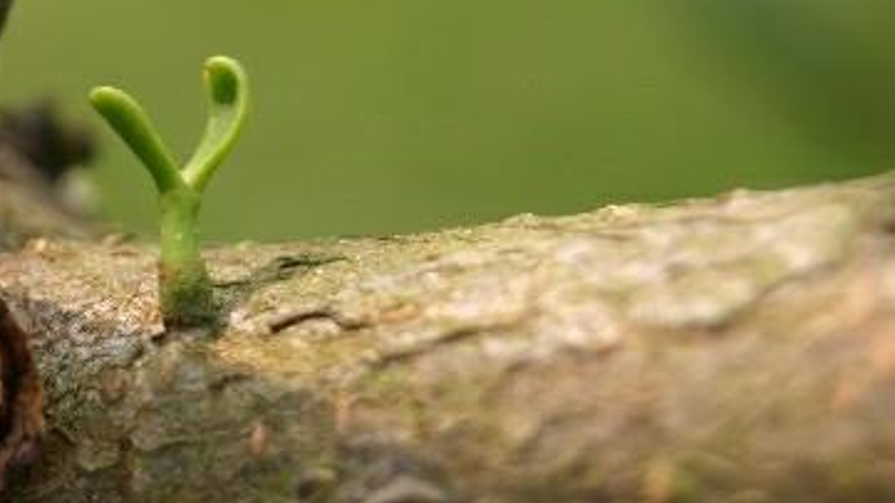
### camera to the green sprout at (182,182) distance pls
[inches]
7 in

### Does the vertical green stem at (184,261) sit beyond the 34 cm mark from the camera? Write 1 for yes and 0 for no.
0

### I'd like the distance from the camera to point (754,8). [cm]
11 cm

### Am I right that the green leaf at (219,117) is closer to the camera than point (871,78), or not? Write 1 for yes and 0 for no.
0

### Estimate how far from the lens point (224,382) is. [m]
0.17 m

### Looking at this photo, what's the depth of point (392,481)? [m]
0.16 m

